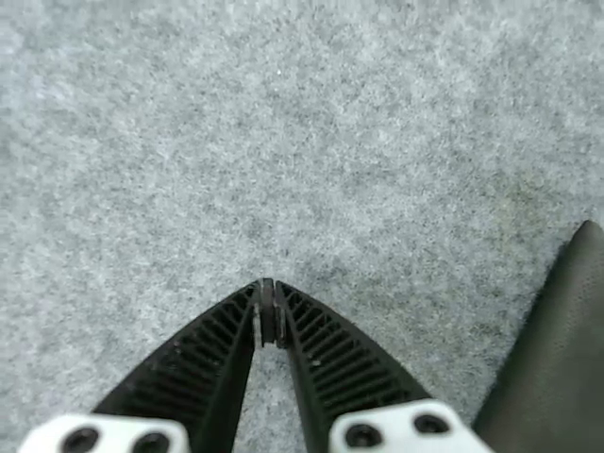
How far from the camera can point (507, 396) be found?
0.470 feet

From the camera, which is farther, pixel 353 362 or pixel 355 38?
pixel 355 38

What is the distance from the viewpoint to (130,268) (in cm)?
14.1

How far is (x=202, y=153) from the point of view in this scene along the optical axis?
14.2 cm

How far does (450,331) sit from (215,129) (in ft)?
0.344

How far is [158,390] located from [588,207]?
151 mm

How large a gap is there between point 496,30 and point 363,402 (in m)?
0.134

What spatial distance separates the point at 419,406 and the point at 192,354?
4.7cm

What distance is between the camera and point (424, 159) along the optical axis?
147mm

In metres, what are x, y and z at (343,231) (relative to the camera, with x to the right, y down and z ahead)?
(0.017, 0.003, 0.145)

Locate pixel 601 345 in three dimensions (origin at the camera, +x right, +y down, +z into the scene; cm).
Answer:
(10.3, 4.1, 14.2)

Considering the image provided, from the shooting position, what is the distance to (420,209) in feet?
0.481

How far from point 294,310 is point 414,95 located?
3.35 inches

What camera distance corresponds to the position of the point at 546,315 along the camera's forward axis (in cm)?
14.4

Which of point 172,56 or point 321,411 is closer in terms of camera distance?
point 321,411

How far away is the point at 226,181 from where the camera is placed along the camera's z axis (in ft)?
0.468

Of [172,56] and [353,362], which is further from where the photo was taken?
[172,56]

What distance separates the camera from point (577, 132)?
150 mm

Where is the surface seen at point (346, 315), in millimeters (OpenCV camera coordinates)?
(19, 32, 145)

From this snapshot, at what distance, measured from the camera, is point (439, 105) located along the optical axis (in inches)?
5.78
